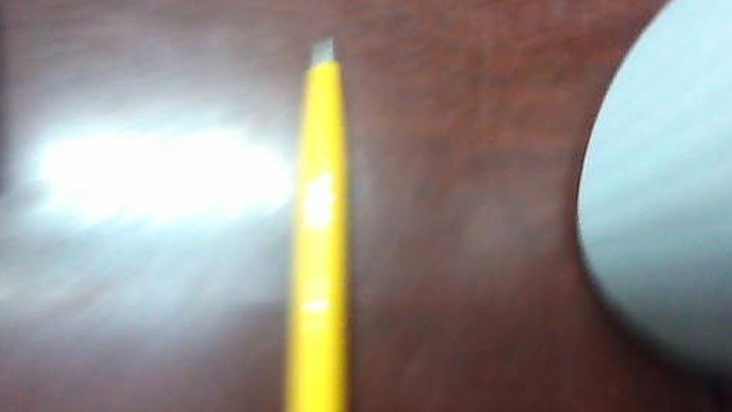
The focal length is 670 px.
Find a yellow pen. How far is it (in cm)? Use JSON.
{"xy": [316, 293], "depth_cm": 13.0}
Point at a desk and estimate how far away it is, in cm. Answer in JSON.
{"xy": [467, 11], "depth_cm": 15.4}
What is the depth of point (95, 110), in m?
0.145
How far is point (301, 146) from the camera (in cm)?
14.5
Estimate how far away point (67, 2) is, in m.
0.150
